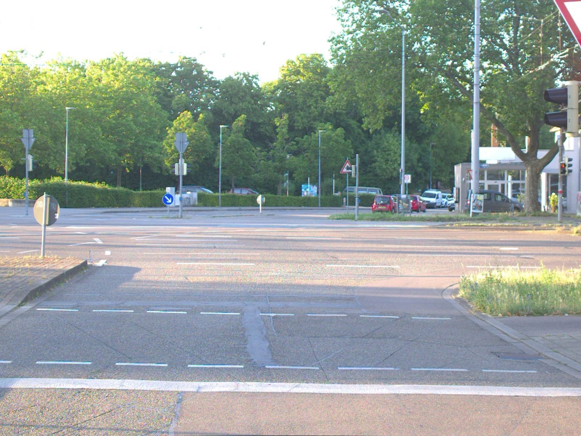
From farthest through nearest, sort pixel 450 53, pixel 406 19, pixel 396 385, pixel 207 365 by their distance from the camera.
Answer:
pixel 406 19, pixel 450 53, pixel 207 365, pixel 396 385

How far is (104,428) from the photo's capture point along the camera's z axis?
27.2ft

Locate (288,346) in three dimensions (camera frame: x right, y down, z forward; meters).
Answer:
(-0.03, 1.34, 13.11)

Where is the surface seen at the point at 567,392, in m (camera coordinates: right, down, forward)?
(2.31, 1.44, 10.41)

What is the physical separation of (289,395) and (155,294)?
8.84 m

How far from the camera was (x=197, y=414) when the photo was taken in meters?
8.98

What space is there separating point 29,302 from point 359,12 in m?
54.7

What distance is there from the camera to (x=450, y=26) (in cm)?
6445

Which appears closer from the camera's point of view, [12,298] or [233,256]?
[12,298]

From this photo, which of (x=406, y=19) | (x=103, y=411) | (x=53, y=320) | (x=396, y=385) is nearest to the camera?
(x=103, y=411)

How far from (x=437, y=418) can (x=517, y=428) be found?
2.11ft

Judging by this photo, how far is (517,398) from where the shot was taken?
32.7 feet

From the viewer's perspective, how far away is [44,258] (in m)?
23.8

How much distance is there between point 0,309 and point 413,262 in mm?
12545

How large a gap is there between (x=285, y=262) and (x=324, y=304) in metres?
8.25

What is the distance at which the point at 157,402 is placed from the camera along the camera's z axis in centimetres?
940

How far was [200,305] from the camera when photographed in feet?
55.1

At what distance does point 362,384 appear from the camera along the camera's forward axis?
1061 centimetres

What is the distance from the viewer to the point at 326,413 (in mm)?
9107

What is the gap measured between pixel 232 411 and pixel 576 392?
3080 mm

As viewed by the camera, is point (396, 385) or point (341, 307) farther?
point (341, 307)

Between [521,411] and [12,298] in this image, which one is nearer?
[521,411]

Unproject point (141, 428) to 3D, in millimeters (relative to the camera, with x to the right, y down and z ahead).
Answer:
(-1010, 1412, 8406)
